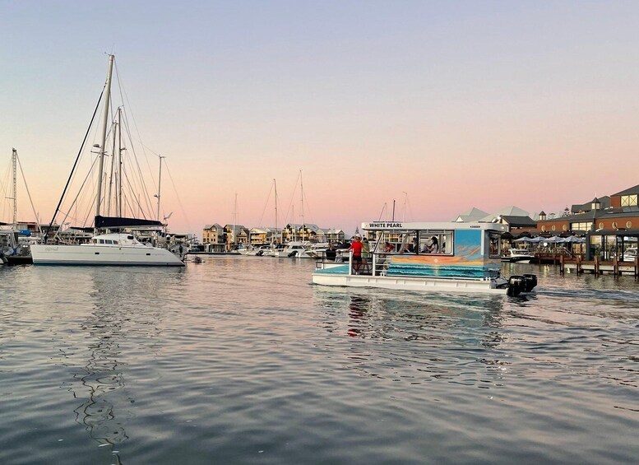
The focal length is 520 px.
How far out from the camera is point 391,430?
7.32m

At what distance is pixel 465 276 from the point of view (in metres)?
27.8

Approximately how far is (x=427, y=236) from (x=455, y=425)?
2187cm

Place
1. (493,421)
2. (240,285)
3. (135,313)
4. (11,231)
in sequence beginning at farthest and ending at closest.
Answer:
1. (11,231)
2. (240,285)
3. (135,313)
4. (493,421)

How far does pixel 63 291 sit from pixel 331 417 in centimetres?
2469

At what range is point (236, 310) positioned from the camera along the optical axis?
21609 millimetres

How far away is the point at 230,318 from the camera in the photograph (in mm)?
19141

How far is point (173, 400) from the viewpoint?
857 centimetres

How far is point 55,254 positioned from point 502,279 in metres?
45.6

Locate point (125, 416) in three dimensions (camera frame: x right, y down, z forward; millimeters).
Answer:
(-2882, 2736, 7684)

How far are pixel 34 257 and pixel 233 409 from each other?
180 feet

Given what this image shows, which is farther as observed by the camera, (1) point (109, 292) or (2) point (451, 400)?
(1) point (109, 292)

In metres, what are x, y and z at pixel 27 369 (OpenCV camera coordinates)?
(-6.01, 2.81, 10.65)

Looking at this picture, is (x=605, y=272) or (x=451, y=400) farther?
(x=605, y=272)

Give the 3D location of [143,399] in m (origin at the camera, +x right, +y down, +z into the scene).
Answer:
(-2.91, 2.76, 8.56)

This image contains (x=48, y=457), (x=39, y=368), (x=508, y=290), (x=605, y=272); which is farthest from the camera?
(x=605, y=272)

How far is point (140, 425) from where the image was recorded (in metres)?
7.33

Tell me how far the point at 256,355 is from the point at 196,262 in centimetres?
6787

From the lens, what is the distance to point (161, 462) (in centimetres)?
611

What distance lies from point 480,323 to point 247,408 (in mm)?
12112

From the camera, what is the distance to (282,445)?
265 inches

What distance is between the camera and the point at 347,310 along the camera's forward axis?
21.3 metres

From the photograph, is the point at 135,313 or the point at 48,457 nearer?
the point at 48,457
